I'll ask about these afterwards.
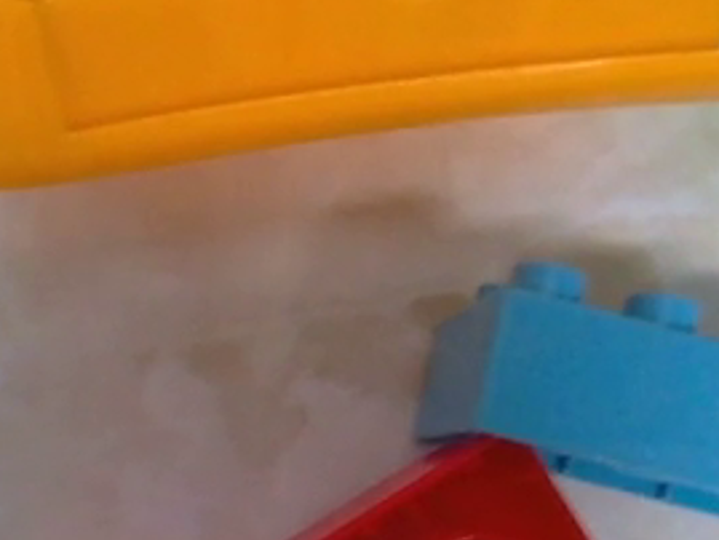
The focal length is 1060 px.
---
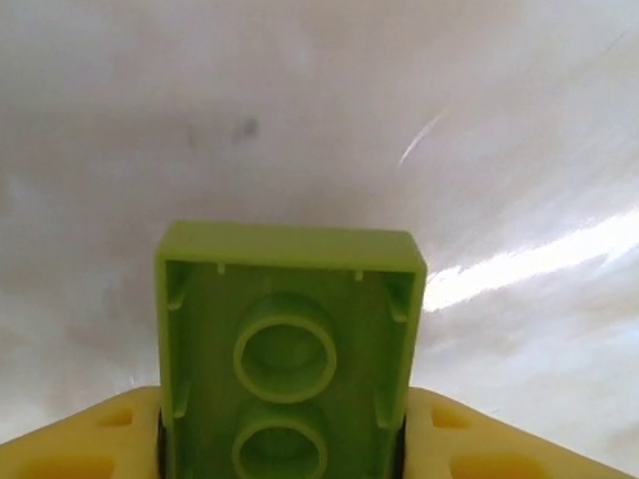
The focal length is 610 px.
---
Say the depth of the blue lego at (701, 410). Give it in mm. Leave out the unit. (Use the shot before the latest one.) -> 140
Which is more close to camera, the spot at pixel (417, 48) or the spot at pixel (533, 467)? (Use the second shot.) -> spot at pixel (533, 467)
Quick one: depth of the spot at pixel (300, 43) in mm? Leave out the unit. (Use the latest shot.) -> 104
